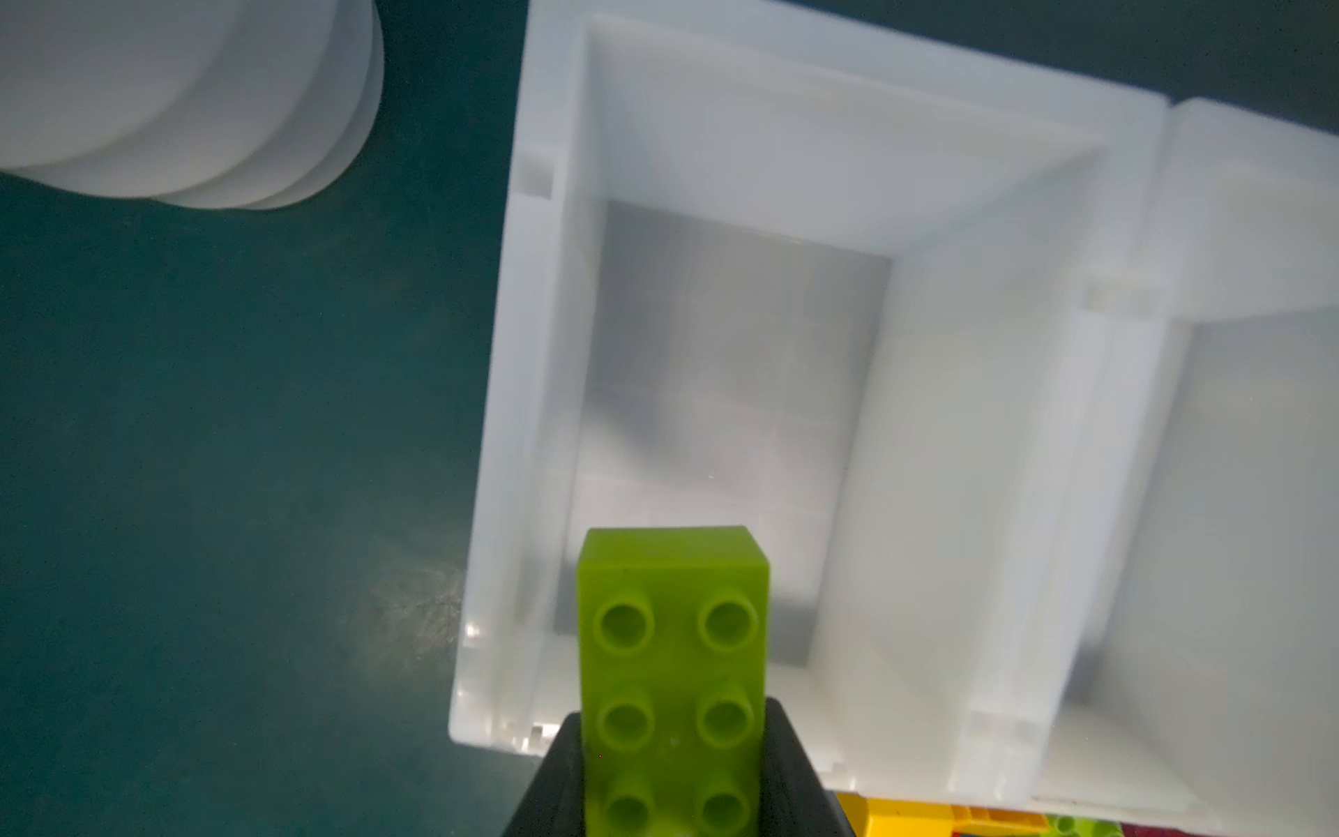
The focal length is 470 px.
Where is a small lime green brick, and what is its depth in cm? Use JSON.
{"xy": [671, 588], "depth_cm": 7.6}
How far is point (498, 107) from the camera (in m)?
0.151
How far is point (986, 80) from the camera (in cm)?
8.9
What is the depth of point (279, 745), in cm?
17.6
